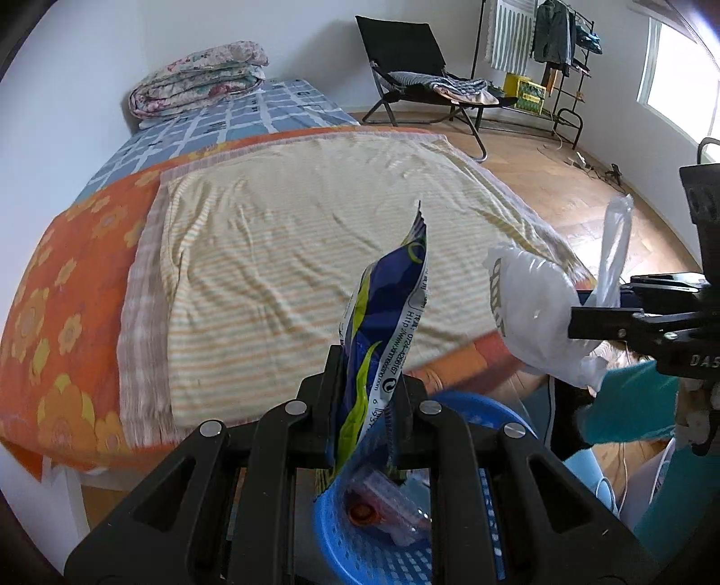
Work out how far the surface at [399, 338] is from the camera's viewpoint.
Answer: Close to 3.1 inches.
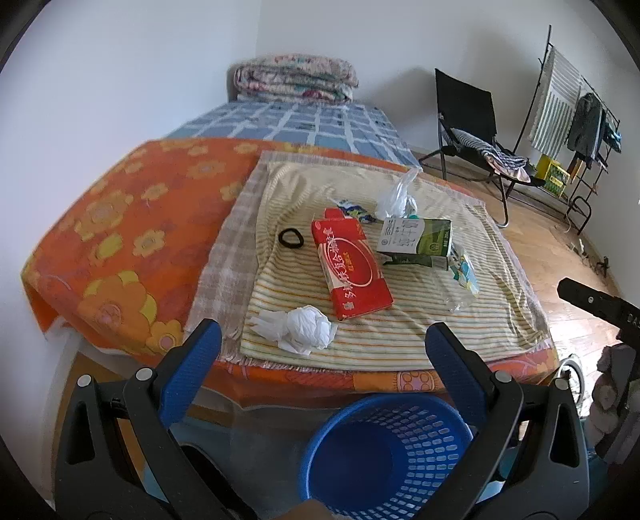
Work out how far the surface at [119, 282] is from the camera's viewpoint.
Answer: Close to 11.3 inches.
